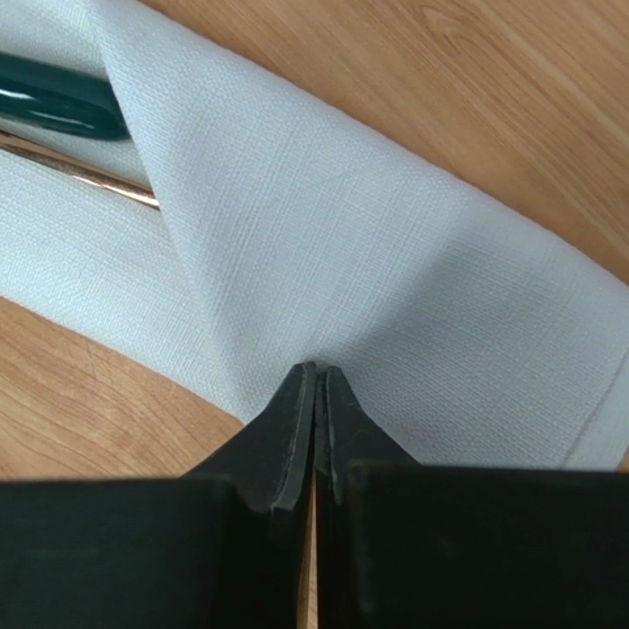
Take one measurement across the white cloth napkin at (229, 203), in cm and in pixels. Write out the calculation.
Physical size: about 8.2 cm
Edges: (149, 368), (288, 82)
Apparent size = sqrt((288 - 149)^2 + (368 - 82)^2) = 318 px
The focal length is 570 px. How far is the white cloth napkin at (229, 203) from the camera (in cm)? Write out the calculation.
Distance = focal length * physical size / apparent size = 570 * 8.2 / 318 = 14.7 cm
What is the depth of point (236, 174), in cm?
13.7
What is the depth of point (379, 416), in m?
0.14
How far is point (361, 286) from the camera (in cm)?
14.0
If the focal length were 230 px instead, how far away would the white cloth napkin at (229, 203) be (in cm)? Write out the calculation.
Distance = focal length * physical size / apparent size = 230 * 8.2 / 318 = 5.9 cm
